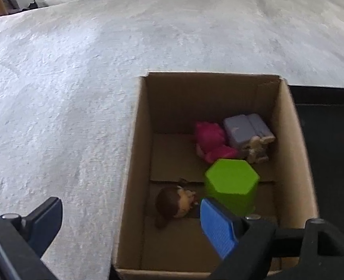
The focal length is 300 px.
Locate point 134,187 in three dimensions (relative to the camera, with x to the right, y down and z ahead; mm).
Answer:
(-31, 39, 243)

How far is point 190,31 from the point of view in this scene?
1.751 ft

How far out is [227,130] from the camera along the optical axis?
12.23 inches

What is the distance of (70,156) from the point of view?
0.356 metres

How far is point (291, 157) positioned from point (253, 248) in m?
0.197

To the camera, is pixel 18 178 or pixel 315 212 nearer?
pixel 315 212

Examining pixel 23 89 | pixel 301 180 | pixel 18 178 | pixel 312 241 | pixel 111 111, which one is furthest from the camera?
pixel 23 89

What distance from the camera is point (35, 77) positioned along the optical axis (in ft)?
1.580

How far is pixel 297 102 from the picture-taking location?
1.254ft

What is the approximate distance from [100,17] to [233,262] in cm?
62.2

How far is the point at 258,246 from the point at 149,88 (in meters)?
0.240

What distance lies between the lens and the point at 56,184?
33.1cm

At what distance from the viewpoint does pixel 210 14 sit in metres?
0.567

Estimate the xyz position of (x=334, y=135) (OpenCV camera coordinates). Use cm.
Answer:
(21.8, -0.5, 35.2)

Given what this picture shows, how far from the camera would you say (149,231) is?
0.282 m

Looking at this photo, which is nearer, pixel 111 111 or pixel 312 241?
pixel 312 241

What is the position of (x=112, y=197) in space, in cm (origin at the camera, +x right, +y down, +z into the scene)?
(-6.5, 6.5, 32.0)

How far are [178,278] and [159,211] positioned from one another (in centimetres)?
10.1

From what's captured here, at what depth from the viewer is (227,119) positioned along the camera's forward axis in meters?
0.315

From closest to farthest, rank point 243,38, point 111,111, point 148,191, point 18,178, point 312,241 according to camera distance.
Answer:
point 312,241 < point 148,191 < point 18,178 < point 111,111 < point 243,38

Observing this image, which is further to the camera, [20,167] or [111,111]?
[111,111]

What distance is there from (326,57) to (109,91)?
1.246 feet

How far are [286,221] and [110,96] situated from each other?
296mm
